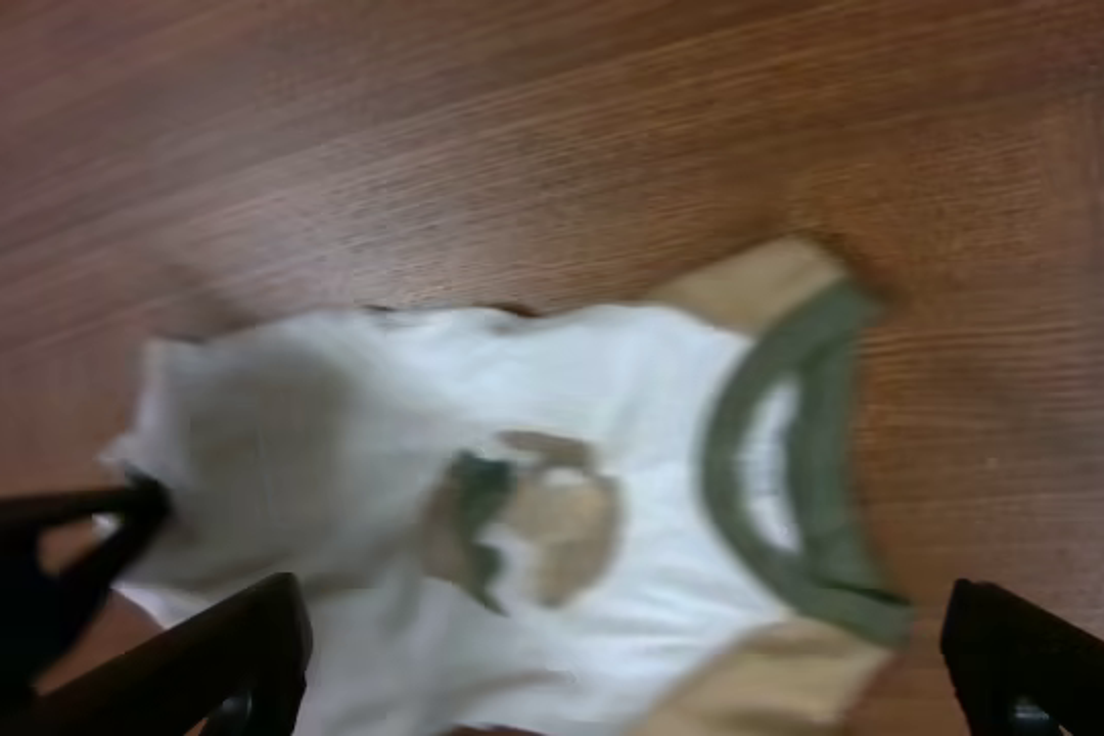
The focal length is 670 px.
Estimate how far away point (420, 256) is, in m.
0.27
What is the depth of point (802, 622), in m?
0.25
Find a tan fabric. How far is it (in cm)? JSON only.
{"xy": [741, 293], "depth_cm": 23.9}
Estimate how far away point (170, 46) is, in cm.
28.0
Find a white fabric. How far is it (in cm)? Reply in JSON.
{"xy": [309, 418], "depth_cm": 29.4}
